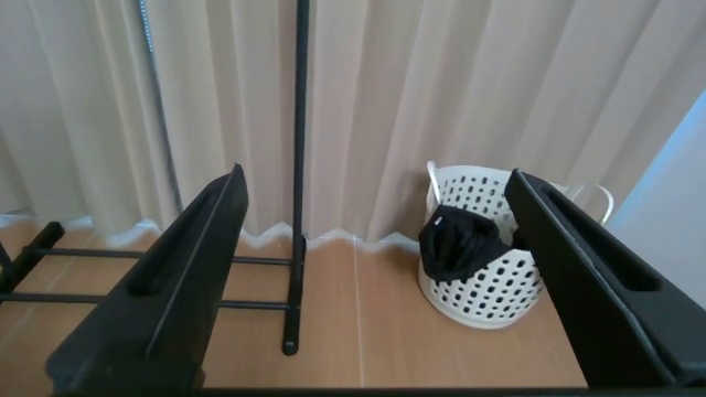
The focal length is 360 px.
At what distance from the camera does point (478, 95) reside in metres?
0.934

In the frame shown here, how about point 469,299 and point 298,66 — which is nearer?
point 298,66

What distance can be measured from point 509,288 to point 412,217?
40.8 cm

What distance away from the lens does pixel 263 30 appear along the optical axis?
852 mm

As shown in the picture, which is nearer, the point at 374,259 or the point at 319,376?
the point at 319,376

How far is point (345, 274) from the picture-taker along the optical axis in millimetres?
1122

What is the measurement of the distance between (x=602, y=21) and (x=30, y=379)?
1507 millimetres

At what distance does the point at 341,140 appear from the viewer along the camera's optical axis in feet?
3.429

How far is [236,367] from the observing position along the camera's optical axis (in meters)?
0.837

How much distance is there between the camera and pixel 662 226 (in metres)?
1.017

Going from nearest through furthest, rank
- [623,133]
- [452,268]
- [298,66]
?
[298,66], [452,268], [623,133]

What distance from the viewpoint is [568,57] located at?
880mm

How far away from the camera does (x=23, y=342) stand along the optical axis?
829mm

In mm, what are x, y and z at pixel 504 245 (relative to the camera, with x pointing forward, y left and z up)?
(788, -340, -104)

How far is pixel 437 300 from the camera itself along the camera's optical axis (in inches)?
39.64

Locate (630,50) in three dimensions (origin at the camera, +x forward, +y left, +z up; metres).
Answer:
(0.866, -0.684, 0.361)

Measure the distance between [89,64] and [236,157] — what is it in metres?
0.406

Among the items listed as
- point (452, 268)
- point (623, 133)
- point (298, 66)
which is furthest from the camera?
point (623, 133)

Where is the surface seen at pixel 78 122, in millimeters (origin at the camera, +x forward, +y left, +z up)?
(922, 701, 194)

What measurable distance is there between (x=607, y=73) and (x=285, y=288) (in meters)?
1.031

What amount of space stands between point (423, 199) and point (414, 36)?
49.9 cm

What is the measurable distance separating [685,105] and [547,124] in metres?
0.346
